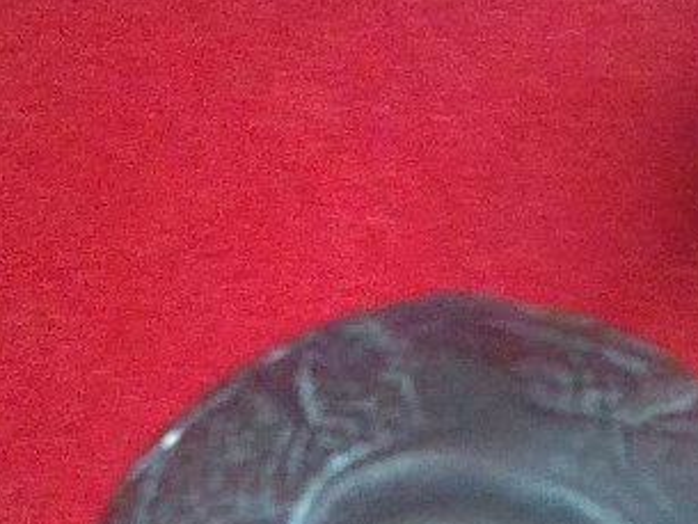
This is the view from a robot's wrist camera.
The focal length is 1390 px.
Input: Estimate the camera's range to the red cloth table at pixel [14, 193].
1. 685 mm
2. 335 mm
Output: 2.
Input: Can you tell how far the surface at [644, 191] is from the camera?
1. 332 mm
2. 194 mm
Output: 1.
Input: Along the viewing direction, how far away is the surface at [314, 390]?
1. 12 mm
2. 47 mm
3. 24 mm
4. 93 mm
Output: 4.
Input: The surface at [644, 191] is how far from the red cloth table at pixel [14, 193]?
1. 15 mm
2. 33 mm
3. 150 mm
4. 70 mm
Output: 3.
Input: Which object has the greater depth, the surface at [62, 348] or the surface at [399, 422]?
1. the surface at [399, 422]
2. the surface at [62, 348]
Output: 2.
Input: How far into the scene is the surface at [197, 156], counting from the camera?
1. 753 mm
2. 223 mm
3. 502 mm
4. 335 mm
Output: 4.
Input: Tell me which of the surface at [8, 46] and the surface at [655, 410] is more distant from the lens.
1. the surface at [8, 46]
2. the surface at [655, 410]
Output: 1.
